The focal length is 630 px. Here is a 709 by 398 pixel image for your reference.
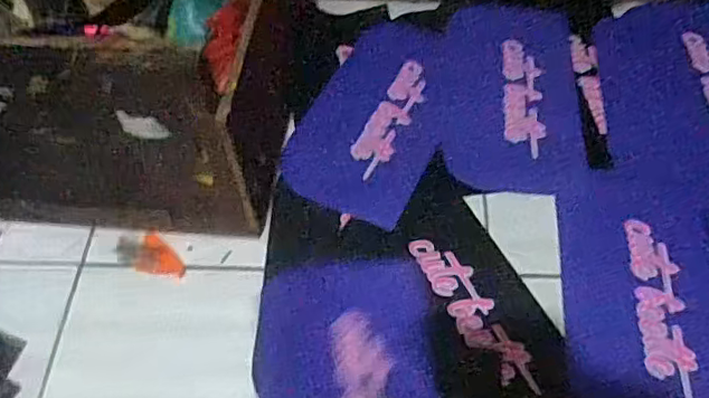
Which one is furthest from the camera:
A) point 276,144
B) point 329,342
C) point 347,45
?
point 347,45

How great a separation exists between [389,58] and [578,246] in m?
0.319

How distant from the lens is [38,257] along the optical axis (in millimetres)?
620

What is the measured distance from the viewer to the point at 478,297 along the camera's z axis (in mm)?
588

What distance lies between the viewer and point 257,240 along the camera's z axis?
0.627m

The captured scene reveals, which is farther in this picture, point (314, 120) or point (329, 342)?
point (314, 120)

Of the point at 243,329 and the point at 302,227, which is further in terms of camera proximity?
the point at 302,227

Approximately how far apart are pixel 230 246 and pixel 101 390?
17.3cm

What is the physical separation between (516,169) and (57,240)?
0.479m

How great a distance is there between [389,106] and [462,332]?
0.280 m

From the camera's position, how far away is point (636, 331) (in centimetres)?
56.8

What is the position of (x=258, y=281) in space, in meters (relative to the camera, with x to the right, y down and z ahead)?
(-0.091, 0.079, 0.601)

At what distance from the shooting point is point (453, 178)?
665 millimetres

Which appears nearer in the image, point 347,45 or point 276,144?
point 276,144

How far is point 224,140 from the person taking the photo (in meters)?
0.508

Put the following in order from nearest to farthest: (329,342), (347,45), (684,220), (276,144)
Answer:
(329,342), (684,220), (276,144), (347,45)

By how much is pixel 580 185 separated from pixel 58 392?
537mm

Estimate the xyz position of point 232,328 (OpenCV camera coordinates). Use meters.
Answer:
(-0.112, 0.118, 0.575)

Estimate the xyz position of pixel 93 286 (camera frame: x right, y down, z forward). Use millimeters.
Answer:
(-251, 84, 604)

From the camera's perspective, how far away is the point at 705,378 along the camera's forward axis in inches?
21.33

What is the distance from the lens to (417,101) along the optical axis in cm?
72.5

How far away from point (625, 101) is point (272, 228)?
418mm

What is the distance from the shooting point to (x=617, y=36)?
762mm
